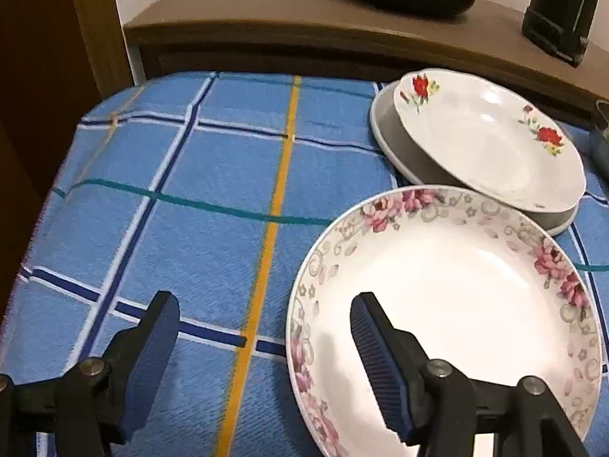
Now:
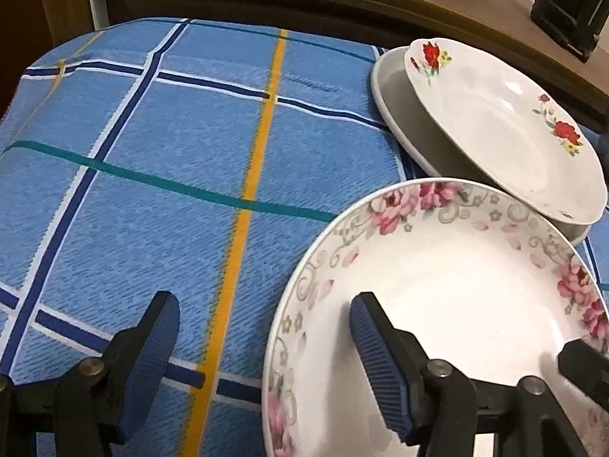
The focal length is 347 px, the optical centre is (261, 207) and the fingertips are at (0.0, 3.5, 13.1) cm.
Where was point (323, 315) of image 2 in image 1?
[333, 288]
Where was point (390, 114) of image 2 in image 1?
[385, 142]
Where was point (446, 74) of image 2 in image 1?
[433, 102]
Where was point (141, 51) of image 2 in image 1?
[181, 104]
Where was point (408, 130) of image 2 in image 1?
[401, 154]
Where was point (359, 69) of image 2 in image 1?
[361, 106]
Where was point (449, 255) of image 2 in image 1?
[433, 246]
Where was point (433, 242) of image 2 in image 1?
[419, 236]
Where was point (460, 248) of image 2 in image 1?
[444, 240]
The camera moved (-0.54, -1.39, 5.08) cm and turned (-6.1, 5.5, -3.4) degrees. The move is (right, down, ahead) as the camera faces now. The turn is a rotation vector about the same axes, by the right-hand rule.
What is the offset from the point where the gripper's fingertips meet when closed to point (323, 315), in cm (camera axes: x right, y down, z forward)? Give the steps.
Same point in image 1: (333, 288)
Lens distortion: small
Without the rotation = (333, 288) rotated by (6.1, -5.5, 3.4) degrees = (294, 252)
Shift in y = 252 - 315 = -63 px
Pixels from centre = 252 - 207 = 45 px
Depth = (focal length * move down - pixels from centre * move ahead) / shift = (347 * (-1.39) - 45 * 5.08) / (-63) = (-482.33 - 228.6) / (-63) = -710.93 / (-63) = 11.3 cm
Right of the camera ≈ 2.1 cm
Down from the camera ≈ 3.7 cm
Offset = (right, down, depth) - fingertips = (2.1, 3.7, 11.3) - (0.0, 3.5, 13.1) = (2.1, 0.2, -1.8) cm
Between the fingers? maybe
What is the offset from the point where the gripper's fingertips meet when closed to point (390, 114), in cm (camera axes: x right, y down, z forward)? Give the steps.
Same point in image 1: (385, 142)
Lens distortion: small
Without the rotation = (385, 142) rotated by (6.1, -5.5, 3.4) degrees = (356, 112)
Shift in x = 356 - 390 = -34 px
Pixels from centre = 356 - 261 = 95 px
Depth = (focal length * move right - pixels from centre * move ahead) / shift = (347 * (-0.54) - 95 * 5.08) / (-34) = (-187.38 - 482.6) / (-34) = -669.98 / (-34) = 19.7 cm
Right of the camera ≈ 7.9 cm
Down from the camera ≈ -5.7 cm
Offset = (right, down, depth) - fingertips = (7.9, -5.7, 19.7) - (0.0, 3.5, 13.1) = (7.9, -9.2, 6.6) cm
Between the fingers? no
